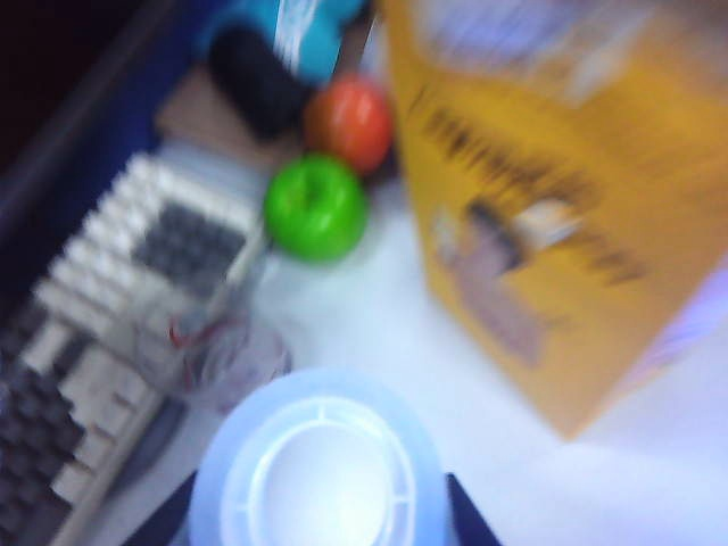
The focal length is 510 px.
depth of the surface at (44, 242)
435 millimeters

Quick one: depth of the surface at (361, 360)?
390 millimeters

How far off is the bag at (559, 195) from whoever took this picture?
157 millimeters

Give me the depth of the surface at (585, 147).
134 millimeters

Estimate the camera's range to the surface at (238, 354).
337 millimeters

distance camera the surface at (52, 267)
428 millimeters

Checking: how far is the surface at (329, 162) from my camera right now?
392 millimeters

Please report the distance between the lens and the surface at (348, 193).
387 millimeters

